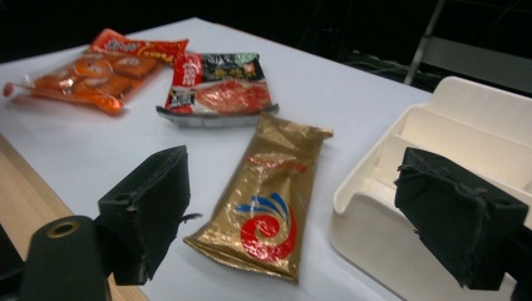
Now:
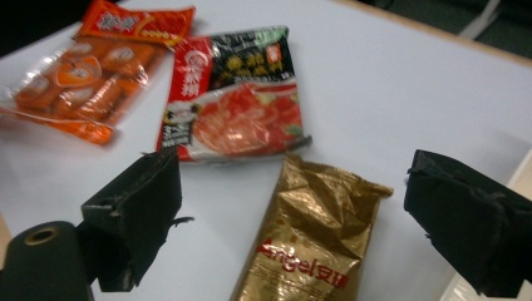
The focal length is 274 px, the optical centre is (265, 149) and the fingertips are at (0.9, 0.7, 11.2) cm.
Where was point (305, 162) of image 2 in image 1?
[275, 119]
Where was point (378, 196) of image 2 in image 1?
[323, 137]
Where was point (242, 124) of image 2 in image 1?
[231, 96]
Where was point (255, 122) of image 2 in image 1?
[240, 95]
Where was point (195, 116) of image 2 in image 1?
[194, 92]
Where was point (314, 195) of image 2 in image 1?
[280, 135]
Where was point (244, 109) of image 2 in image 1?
[231, 88]
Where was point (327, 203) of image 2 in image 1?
[290, 140]
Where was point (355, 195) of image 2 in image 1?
[308, 138]
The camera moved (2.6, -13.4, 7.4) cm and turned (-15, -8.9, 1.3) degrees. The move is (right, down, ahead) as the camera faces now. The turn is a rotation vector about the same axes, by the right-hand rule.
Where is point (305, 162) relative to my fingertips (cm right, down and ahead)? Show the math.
Same point in image 1: (275, 119)
Lens distortion: small
With the camera's turn undone = (275, 119) rotated by (15, 8.9, -1.3) degrees = (319, 40)
Disparity in y = 40 - 162 = -122 px
Pixels from centre = 40 - 149 = -109 px
Depth = (focal length * move down - pixels from centre * move ahead) / disparity = (274 * (-13.4) - (-109) * 7.4) / (-122) = (-3671.6 - (-806.6)) / (-122) = -2865 / (-122) = 23.5 cm
Right of the camera = (x - centre x) * depth / focal length = (305 - 265) * 23.5 / 274 = 3.4 cm
Down from the camera = (y - centre y) * depth / focal length = (162 - 149) * 23.5 / 274 = 1.1 cm
Offset = (right, down, depth) - fingertips = (3.4, 1.1, 23.5) - (0.9, 0.7, 11.2) = (2.5, 0.4, 12.3) cm
Is that point where the fingertips would close? no
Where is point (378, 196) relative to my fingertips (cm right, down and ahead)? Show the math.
Same point in image 1: (323, 137)
Lens distortion: small
With the camera's turn undone = (323, 137) rotated by (15, 8.9, -1.3) degrees = (373, 58)
Disparity in y = 58 - 196 = -138 px
Pixels from centre = 58 - 149 = -91 px
Depth = (focal length * move down - pixels from centre * move ahead) / disparity = (274 * (-13.4) - (-91) * 7.4) / (-138) = (-3671.6 - (-673.4)) / (-138) = -2998.2 / (-138) = 21.7 cm
Right of the camera = (x - centre x) * depth / focal length = (378 - 265) * 21.7 / 274 = 8.9 cm
Down from the camera = (y - centre y) * depth / focal length = (196 - 149) * 21.7 / 274 = 3.7 cm
Offset = (right, down, depth) - fingertips = (8.9, 3.7, 21.7) - (0.9, 0.7, 11.2) = (8.0, 3.0, 10.5) cm
Is that point where the fingertips would close? no
